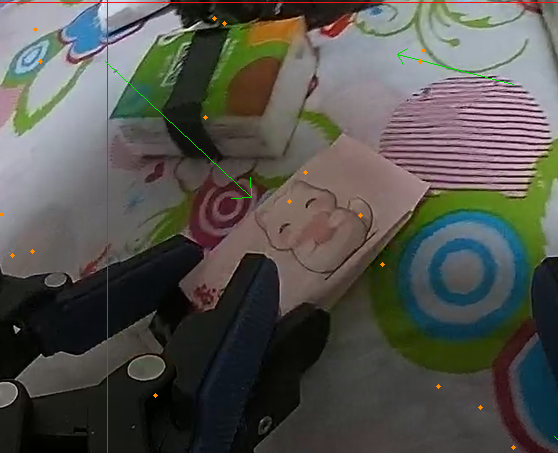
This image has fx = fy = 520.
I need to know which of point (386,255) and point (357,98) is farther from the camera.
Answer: point (357,98)
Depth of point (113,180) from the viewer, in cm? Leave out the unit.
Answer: 21.3
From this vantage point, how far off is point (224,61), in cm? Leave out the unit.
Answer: 18.9
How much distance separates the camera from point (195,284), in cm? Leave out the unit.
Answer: 15.9
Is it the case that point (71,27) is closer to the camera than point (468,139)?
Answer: nope
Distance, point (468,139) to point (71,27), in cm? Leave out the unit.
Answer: 28.7
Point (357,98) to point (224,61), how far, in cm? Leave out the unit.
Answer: 5.3
